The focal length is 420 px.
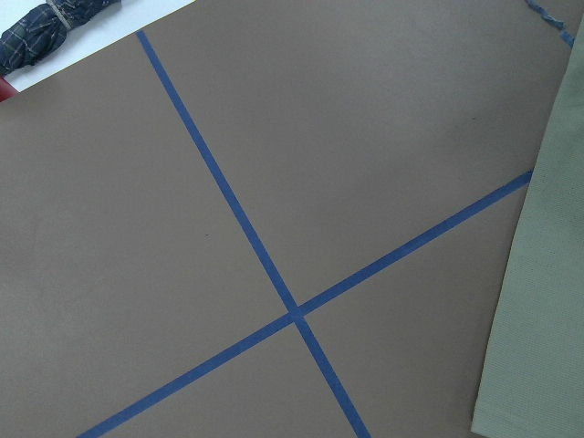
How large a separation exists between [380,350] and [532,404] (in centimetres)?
12.6

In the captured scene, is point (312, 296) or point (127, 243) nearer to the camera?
point (312, 296)

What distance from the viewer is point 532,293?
0.371 m

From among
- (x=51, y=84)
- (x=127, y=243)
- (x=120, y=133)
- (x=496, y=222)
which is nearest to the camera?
(x=496, y=222)

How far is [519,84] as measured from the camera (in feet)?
1.451

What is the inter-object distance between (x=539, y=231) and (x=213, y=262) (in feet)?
1.005

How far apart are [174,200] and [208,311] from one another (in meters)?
0.123

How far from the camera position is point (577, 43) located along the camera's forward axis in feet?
1.483

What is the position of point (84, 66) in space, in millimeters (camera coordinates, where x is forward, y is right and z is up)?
(514, -253, 189)

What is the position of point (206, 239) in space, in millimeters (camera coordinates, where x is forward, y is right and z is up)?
(422, -85, -18)

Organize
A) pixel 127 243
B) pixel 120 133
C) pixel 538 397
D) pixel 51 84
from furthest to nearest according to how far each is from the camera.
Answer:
pixel 51 84, pixel 120 133, pixel 127 243, pixel 538 397

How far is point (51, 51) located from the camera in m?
0.651

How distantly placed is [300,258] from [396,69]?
23.5 centimetres

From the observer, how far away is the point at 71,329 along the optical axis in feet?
1.334

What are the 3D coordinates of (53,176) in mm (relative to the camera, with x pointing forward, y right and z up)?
(467, -263, 50)

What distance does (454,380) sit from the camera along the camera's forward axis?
1.170 ft

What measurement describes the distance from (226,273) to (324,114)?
19.7 cm

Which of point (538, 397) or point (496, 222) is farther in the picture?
point (496, 222)

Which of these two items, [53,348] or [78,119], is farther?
[78,119]

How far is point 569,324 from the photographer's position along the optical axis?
359mm

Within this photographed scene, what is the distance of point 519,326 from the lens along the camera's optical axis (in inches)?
14.29

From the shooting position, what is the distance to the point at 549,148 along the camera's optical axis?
41.4cm

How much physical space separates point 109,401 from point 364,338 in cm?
23.5
